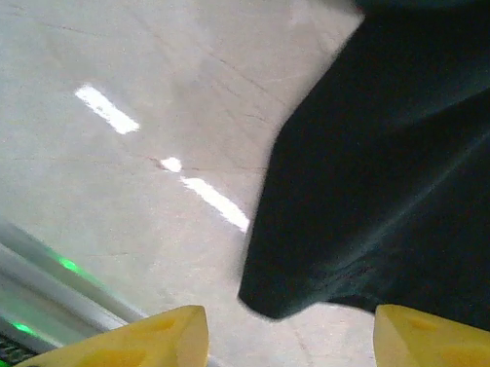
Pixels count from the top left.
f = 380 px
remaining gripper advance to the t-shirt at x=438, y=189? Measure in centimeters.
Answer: 6.8 cm.
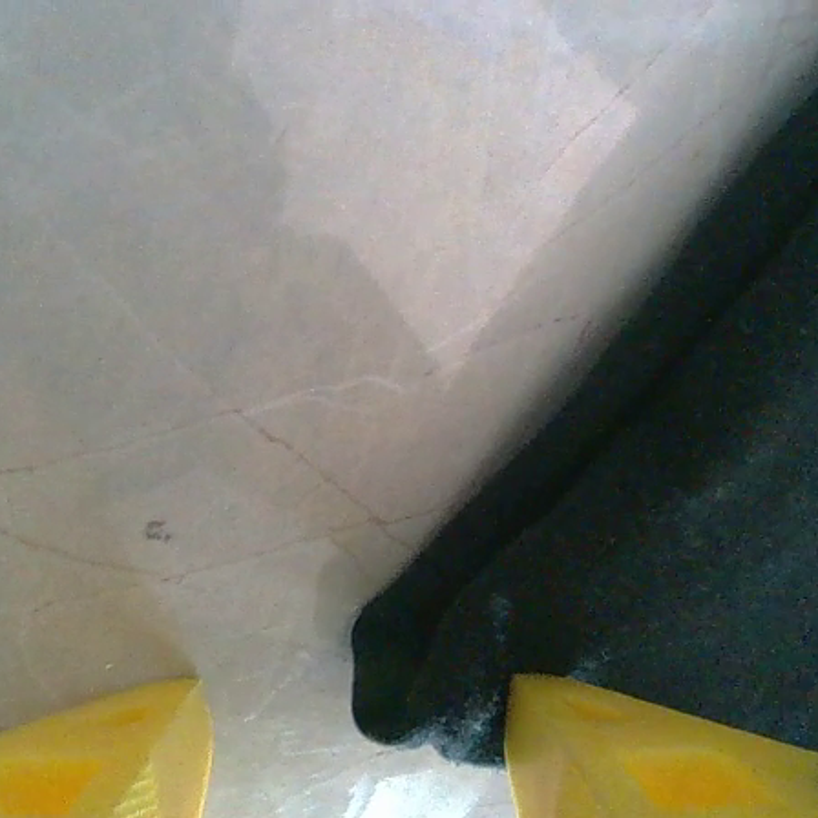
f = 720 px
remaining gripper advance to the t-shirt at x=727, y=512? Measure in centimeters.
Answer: 1.0 cm.
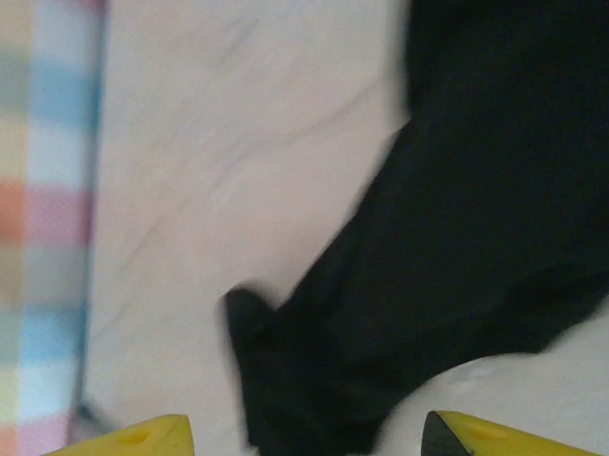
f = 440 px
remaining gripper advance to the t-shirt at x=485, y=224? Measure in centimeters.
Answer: 14.3 cm.
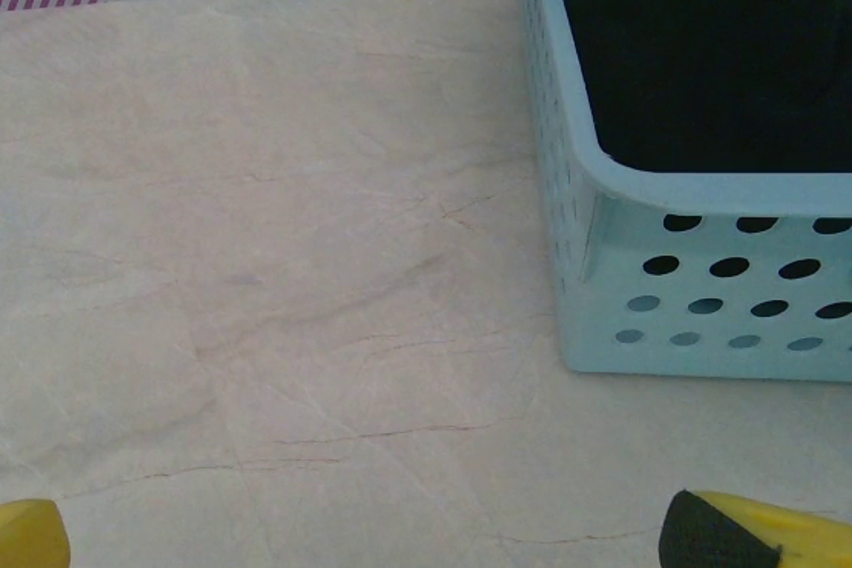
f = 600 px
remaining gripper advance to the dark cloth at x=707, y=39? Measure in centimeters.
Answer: 9.7 cm.
